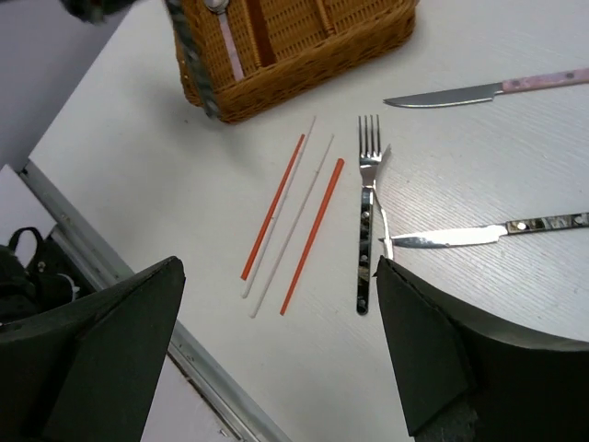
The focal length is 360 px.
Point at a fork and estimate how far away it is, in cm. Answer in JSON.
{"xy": [369, 133], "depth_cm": 41.4}
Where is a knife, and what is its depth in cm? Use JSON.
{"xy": [477, 94], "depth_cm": 38.0}
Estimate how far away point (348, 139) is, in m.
0.421
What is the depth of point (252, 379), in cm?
39.8
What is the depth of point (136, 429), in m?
0.107
